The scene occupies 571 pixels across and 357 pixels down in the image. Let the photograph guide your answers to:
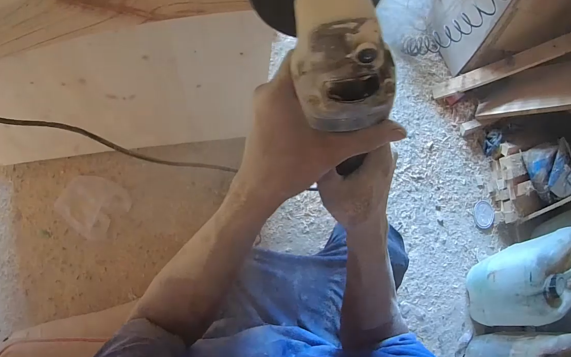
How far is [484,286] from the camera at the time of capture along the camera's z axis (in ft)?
2.718

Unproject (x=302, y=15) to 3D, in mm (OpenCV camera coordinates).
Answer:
(15, -103, 184)

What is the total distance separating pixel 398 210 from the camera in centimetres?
101.4

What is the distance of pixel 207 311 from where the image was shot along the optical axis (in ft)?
1.038

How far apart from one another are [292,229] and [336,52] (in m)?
0.829

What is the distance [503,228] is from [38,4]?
141.2 cm

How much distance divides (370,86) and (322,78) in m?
0.035

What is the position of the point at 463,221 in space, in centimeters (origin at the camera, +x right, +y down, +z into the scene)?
(66.3, 16.5, 102.0)

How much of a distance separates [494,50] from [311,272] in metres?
1.070

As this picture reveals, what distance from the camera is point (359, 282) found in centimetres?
36.5

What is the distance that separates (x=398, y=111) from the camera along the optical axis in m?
1.127

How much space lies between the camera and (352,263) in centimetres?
36.7

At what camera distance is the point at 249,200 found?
266 millimetres

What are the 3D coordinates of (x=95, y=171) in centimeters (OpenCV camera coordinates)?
(-64.0, -1.8, 93.4)

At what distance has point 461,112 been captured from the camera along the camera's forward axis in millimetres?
1118

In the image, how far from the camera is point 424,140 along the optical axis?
1097mm

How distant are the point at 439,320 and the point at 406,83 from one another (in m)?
0.897
